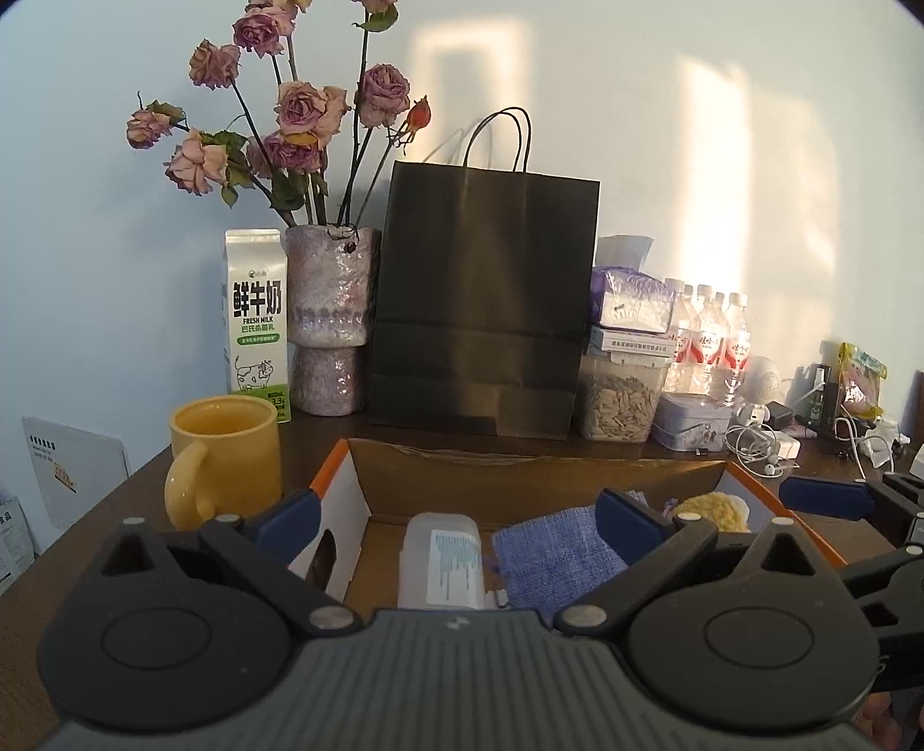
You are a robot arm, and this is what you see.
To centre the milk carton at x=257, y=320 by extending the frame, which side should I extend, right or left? left
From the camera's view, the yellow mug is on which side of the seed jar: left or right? left
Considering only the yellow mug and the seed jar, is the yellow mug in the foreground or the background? the foreground
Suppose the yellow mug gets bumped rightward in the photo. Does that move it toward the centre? yes
